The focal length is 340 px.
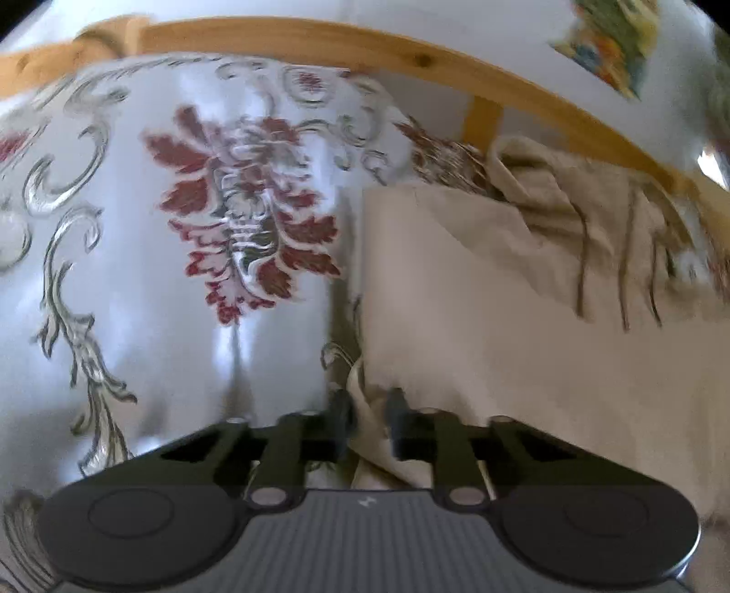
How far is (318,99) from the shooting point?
0.286m

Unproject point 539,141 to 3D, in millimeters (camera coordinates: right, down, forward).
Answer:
(265, -273, 433)

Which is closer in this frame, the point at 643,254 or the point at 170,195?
the point at 170,195

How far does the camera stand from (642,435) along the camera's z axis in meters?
0.194

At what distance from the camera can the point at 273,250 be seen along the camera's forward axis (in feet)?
0.688

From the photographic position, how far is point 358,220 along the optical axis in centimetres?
27.1

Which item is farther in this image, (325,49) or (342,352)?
(325,49)

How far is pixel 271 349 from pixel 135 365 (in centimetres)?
7.1

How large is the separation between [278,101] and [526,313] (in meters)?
0.277

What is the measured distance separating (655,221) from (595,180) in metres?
0.101

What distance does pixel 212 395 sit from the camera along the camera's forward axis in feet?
0.452

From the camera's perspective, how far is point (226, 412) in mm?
140

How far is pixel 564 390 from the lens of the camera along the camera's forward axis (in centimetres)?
20.5

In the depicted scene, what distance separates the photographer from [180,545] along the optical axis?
0.041 meters

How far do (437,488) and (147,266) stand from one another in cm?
15.1

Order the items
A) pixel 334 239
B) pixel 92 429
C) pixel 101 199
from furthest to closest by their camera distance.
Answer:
pixel 334 239, pixel 101 199, pixel 92 429

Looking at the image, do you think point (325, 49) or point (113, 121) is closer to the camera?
point (113, 121)

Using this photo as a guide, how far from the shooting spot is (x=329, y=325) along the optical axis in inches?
7.91

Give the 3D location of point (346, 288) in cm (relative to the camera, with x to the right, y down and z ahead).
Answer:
(-1.5, -1.9, 22.4)

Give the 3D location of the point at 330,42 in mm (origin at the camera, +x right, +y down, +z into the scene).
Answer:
(-47, -334, 314)

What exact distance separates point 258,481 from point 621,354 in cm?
31.6

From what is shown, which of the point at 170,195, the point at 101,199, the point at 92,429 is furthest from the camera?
the point at 170,195

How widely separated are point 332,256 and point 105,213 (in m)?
0.153
